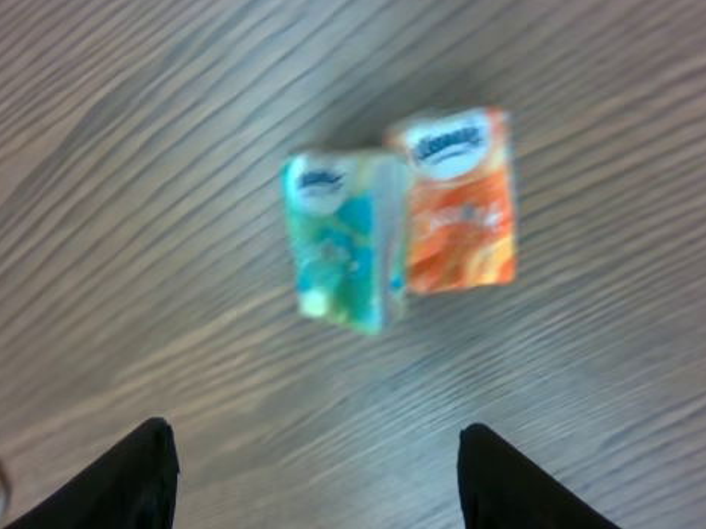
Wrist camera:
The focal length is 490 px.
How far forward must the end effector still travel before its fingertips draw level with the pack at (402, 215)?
around 12 centimetres
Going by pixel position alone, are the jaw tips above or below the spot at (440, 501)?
above
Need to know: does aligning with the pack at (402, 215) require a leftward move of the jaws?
no
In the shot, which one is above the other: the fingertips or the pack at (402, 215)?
the pack at (402, 215)
